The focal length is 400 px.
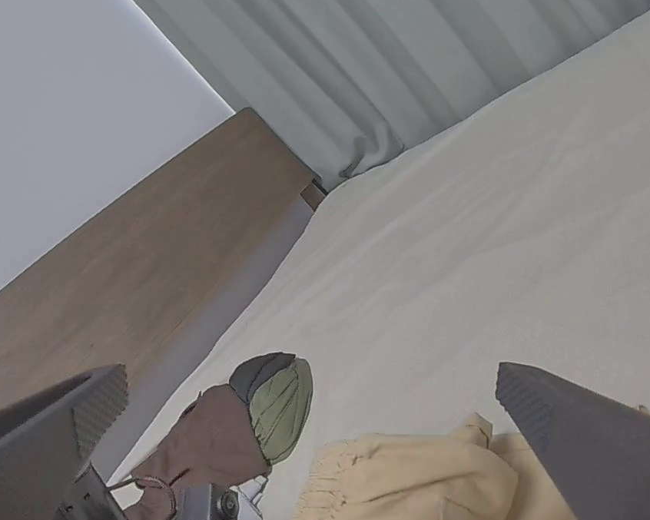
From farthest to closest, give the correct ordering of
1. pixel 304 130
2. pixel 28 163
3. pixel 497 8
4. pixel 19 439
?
pixel 304 130 → pixel 28 163 → pixel 497 8 → pixel 19 439

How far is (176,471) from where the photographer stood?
586mm

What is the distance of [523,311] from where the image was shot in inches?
17.17

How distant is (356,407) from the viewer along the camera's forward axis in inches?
20.74

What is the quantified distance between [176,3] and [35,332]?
119.2cm

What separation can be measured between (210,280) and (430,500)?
3.449 ft

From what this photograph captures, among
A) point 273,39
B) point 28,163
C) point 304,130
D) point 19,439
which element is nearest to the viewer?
point 19,439

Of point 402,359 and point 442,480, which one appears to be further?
point 402,359

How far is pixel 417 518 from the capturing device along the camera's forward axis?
20.9 cm

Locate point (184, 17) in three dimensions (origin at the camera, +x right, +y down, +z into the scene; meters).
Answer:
(-0.521, -0.872, 1.234)

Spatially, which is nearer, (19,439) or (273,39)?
(19,439)

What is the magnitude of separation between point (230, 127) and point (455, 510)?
1.382 m

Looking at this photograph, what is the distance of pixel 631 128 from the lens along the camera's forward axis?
1.604 ft

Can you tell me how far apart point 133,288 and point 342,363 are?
68.2 centimetres

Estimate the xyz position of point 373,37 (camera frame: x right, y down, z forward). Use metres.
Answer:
(0.157, -0.672, 1.093)

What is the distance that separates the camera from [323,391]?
1.980ft

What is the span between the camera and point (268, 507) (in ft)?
1.580

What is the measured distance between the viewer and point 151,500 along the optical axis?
57.9cm

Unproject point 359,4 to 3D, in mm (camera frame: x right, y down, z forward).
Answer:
(108, -738, 1014)

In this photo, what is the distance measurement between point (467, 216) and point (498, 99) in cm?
55.0

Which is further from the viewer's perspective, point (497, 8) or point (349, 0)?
point (349, 0)

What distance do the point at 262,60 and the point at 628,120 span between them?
3.780ft

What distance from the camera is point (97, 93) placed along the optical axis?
1149mm
